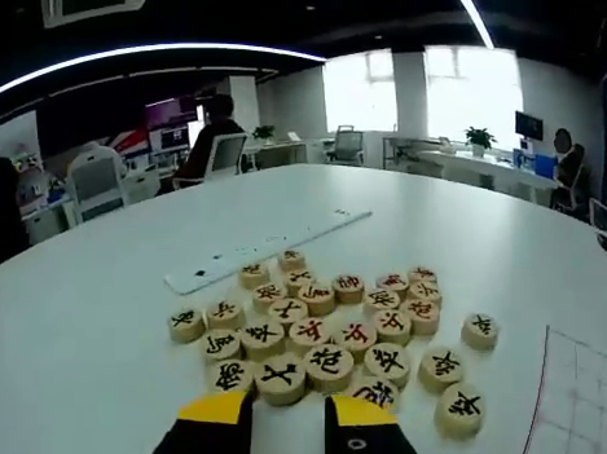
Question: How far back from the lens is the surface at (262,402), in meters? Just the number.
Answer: 0.117

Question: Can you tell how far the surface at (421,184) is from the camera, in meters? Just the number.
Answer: 0.633

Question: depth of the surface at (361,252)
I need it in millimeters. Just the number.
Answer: 280

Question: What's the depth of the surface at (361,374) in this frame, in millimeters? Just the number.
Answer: 129

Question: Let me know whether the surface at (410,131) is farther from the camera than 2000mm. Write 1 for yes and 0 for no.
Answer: 1

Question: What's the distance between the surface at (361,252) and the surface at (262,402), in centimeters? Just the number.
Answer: 19.2

